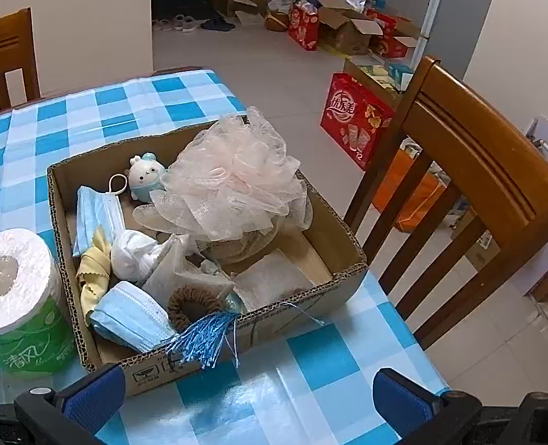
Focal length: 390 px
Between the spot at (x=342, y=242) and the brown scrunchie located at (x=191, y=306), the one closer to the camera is the brown scrunchie located at (x=191, y=306).
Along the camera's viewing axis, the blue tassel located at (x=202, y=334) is 26.7 centimeters out.
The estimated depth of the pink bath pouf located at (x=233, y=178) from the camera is 34.4 centimeters.
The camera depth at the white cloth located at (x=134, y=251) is 34.3 centimeters.
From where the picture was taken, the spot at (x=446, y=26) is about 183.5 centimeters away.
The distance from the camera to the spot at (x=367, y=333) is 38.2 centimeters.
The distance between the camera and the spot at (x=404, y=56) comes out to 333.9 centimeters.
